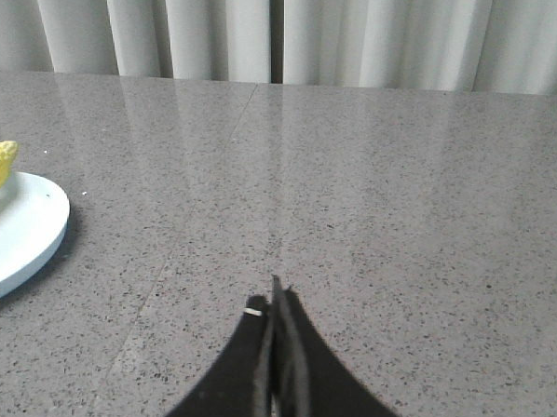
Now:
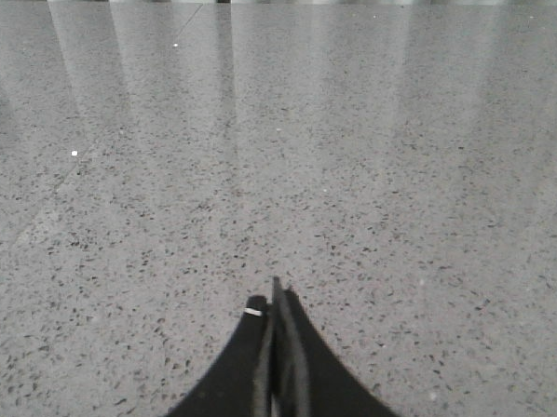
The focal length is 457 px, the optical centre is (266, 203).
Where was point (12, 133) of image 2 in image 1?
[100, 243]
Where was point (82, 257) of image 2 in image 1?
[164, 390]
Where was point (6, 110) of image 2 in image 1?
[94, 215]
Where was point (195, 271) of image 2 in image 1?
hidden
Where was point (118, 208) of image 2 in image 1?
[190, 337]
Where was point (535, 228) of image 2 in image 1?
[547, 389]
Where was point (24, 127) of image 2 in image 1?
[110, 236]
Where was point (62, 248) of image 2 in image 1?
[148, 380]
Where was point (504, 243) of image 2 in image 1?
[518, 405]
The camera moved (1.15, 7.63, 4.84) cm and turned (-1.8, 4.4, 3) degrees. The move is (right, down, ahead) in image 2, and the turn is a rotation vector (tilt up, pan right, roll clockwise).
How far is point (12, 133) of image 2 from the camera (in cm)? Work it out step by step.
Match in image 1: (100, 243)
Lens distortion: small
Without the rotation = (100, 243) rotated by (1.8, -4.4, -3) degrees = (62, 239)
Shift in y = 239 - 133 = 106 px
Pixels from centre = 239 - 203 = 36 px
Depth = (focal length * move down - pixels from centre * move ahead) / shift = (457 * 7.63 - 36 * 4.84) / 106 = (3486.91 - 174.24) / 106 = 3312.67 / 106 = 31.3 cm
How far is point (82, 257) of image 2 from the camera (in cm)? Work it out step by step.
Match in image 1: (164, 390)
Lens distortion: small
Without the rotation = (164, 390) rotated by (1.8, -4.4, -3) degrees = (138, 383)
Shift in y = 383 - 257 = 126 px
Pixels from centre = 383 - 203 = 180 px
Depth = (focal length * move down - pixels from centre * move ahead) / shift = (457 * 7.63 - 180 * 4.84) / 126 = (3486.91 - 871.2) / 126 = 2615.71 / 126 = 20.8 cm
